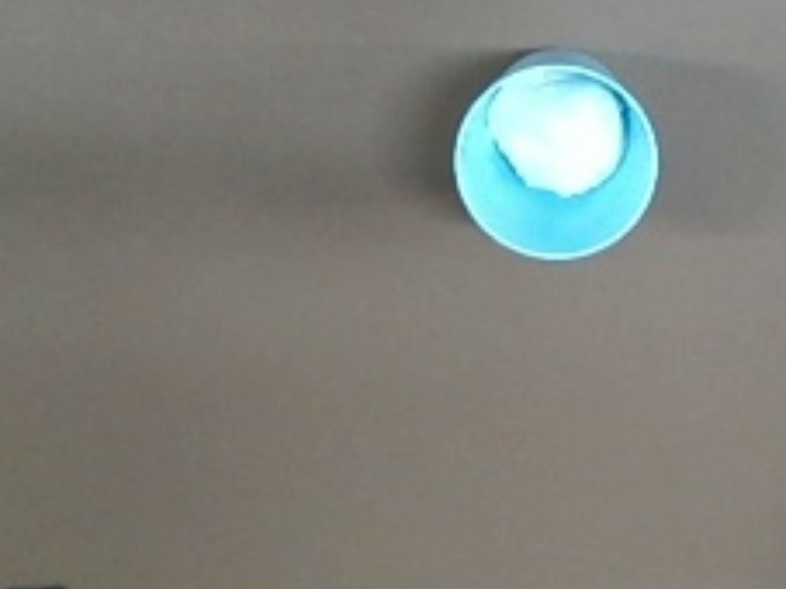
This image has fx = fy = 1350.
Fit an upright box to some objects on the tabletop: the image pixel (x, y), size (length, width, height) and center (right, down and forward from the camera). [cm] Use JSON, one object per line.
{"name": "blue cup", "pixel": [531, 223], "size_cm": [7.7, 7.2, 7.0], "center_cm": [6.7, -5.7, 54.6]}
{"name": "white round object", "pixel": [562, 136], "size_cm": [5.5, 4.6, 2.3], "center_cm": [6.9, -7.0, 56.6]}

